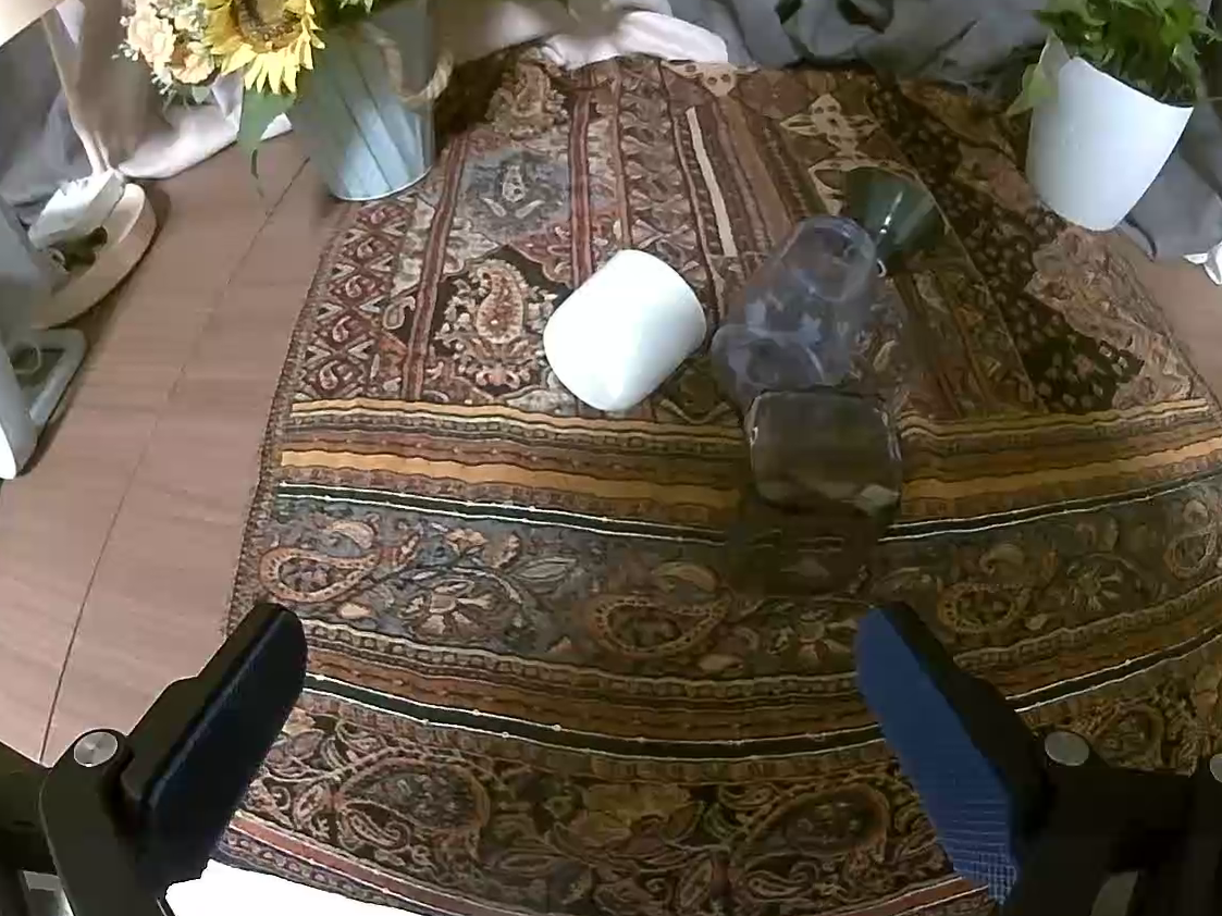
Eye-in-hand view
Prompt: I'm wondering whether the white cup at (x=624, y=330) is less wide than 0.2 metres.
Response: Yes

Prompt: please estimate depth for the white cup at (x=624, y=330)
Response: It's 32.7 centimetres away.

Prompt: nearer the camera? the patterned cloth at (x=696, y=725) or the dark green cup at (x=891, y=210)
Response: The patterned cloth is the nearer one.

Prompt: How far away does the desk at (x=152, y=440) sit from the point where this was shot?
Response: It's about 37.7 centimetres away.

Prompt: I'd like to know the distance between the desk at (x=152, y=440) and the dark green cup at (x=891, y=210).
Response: About 50.5 centimetres.

